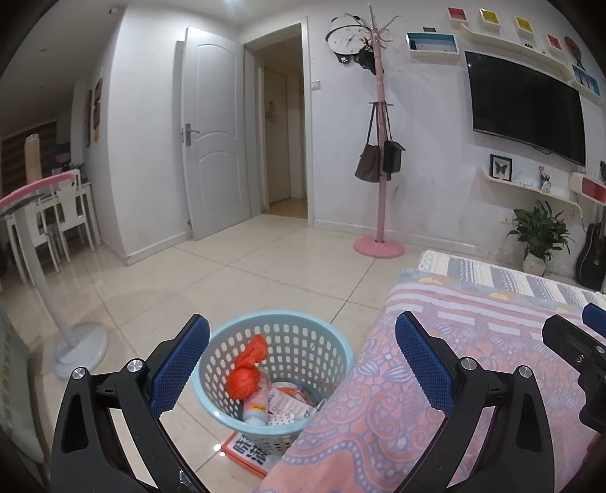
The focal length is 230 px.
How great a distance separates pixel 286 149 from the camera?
3.219 meters

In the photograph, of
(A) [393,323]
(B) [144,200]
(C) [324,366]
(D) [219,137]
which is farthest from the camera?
(D) [219,137]

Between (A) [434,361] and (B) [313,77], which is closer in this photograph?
(A) [434,361]

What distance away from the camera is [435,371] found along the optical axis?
67 mm

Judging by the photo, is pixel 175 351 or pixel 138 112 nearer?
pixel 175 351

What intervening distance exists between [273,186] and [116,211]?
7.052ft

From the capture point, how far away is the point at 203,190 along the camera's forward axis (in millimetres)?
1861

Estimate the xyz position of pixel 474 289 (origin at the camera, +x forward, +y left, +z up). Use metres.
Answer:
(0.378, -0.349, -0.078)

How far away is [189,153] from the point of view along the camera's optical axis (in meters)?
1.633

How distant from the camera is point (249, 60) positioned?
188.5 cm

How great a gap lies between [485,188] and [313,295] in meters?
1.397

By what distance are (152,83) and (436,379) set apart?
2.160m

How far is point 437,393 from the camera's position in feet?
0.205

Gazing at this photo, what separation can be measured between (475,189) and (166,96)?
2471 mm

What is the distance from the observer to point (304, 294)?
1109 mm

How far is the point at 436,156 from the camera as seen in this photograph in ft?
4.437

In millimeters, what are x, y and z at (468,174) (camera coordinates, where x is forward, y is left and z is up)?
(1268, -1157, 533)

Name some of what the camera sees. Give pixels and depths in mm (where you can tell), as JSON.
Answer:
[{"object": "orange plastic bag", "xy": [246, 370], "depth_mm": 385}, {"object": "small bottle", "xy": [256, 408], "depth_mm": 345}, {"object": "white door", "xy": [214, 137], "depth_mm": 1813}, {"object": "pink coat rack", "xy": [379, 243], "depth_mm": 1606}, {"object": "booklet", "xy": [246, 453]}, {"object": "light blue perforated trash basket", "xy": [303, 322], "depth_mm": 448}]
